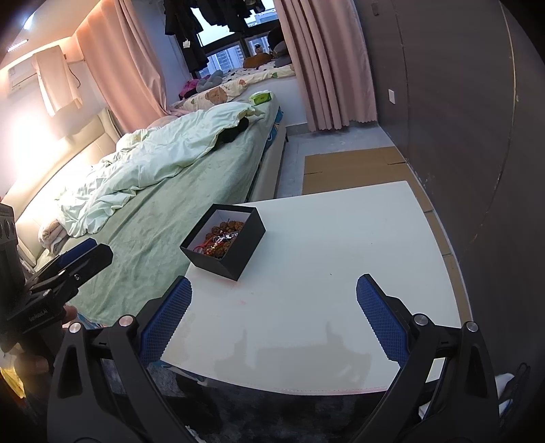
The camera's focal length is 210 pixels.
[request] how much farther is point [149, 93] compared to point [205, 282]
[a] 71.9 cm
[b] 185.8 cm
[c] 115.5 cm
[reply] [c] 115.5 cm
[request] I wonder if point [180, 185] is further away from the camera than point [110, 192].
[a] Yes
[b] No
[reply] [b] No
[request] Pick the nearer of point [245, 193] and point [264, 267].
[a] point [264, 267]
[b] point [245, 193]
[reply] [a] point [264, 267]
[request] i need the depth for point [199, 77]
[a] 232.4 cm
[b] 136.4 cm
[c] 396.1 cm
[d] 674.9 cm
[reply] [a] 232.4 cm
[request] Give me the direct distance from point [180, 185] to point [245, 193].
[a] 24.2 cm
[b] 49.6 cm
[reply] [a] 24.2 cm
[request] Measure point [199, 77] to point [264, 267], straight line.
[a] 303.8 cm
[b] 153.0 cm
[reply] [a] 303.8 cm
